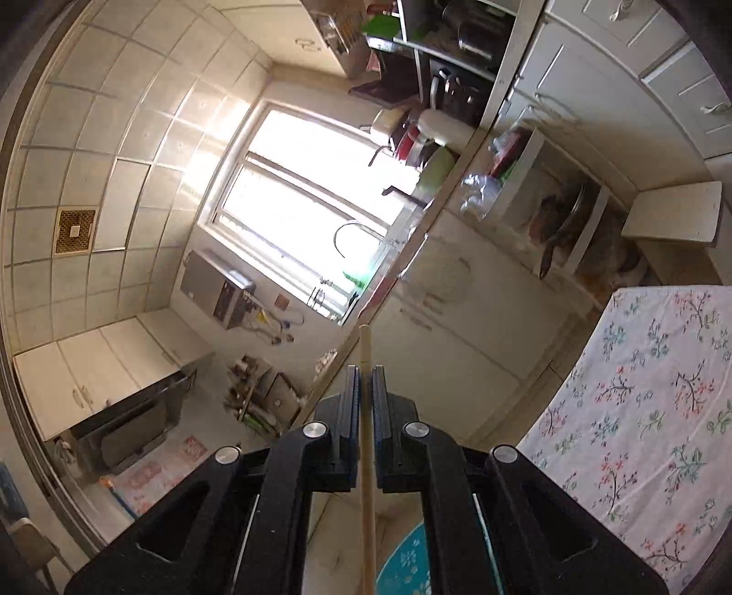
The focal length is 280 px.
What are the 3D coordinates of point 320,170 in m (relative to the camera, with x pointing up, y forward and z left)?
(0.876, 1.640, 0.301)

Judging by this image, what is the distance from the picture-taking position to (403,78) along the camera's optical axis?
1088 millimetres

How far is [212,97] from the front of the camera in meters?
1.200

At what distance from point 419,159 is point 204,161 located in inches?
57.85

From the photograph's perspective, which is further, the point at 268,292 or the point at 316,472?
the point at 268,292

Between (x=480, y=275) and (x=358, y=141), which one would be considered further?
(x=358, y=141)

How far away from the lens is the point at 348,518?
47.07 inches

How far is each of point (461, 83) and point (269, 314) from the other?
1.674 meters

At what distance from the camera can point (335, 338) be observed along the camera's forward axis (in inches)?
67.96

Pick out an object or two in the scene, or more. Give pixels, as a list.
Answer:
- wooden chopstick [367,458]

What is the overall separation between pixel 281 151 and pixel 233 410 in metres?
1.893

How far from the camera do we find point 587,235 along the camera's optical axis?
24.42 inches

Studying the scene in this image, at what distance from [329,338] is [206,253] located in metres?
1.054

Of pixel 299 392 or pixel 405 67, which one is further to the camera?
pixel 299 392

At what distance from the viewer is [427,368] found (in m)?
1.074

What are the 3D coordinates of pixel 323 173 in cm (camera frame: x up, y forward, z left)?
(85.0, 163.9, 27.8)

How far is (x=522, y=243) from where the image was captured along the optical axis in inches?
29.19

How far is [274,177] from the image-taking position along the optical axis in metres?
1.708
